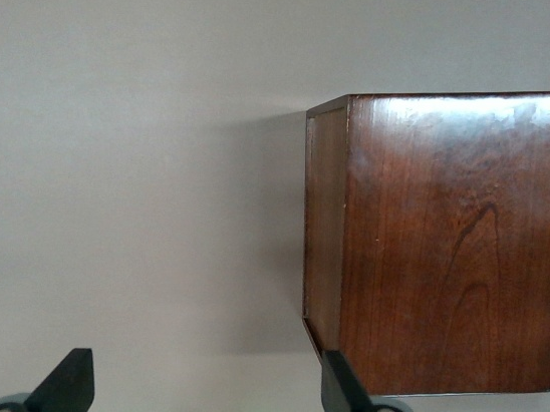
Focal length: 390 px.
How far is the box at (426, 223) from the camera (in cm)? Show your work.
Real size ≈ 33.8 cm
Opposite edges: (426, 94), (426, 392)
Size in pixels = 392 - 94 = 298 px
Depth = focal length * real size / size in pixels = 390 * 33.8 / 298 = 44.2 cm
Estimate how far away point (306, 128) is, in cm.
59.8
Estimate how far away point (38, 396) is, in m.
0.120
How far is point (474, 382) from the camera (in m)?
0.454
